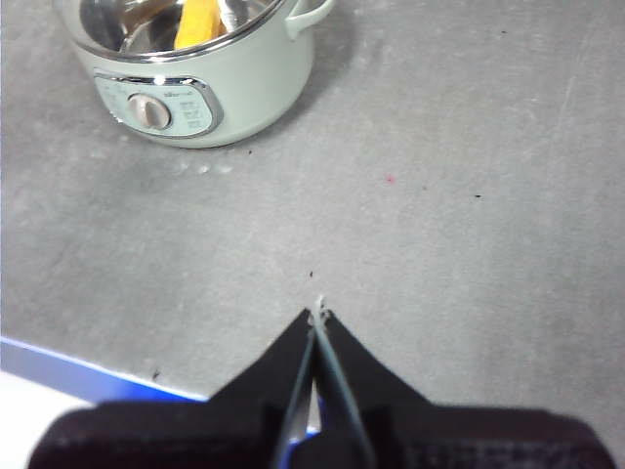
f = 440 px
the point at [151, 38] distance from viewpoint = 52 cm
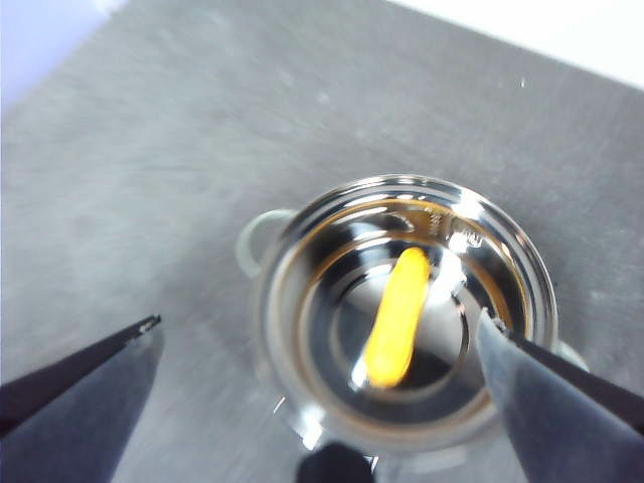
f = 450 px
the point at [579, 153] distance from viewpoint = 54 cm
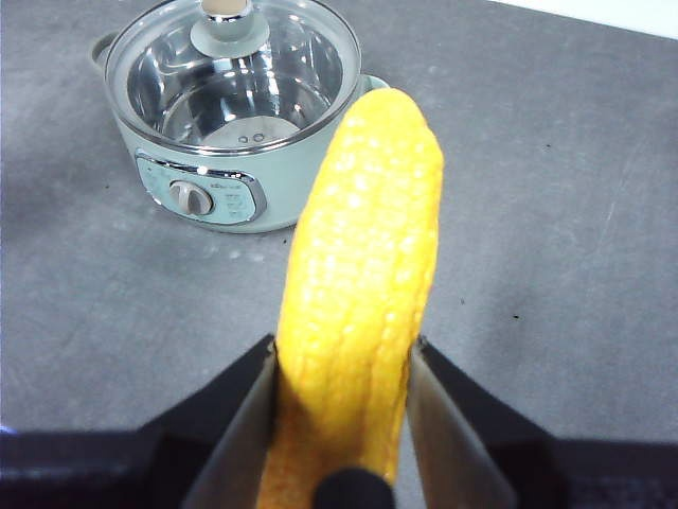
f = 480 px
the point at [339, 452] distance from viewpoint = 11 cm
